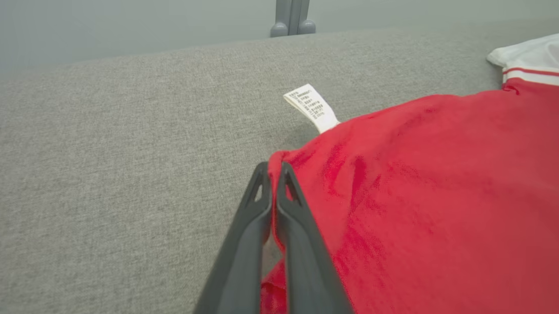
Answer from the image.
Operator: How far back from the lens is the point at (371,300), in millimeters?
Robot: about 115 millimeters
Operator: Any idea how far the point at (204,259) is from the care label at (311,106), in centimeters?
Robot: about 10.8 centimeters
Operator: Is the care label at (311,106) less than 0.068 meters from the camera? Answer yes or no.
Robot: no
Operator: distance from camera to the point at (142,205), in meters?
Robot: about 0.137 meters
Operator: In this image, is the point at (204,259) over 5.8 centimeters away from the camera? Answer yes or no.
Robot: yes
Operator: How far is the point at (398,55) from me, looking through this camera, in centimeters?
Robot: about 25.4 centimeters
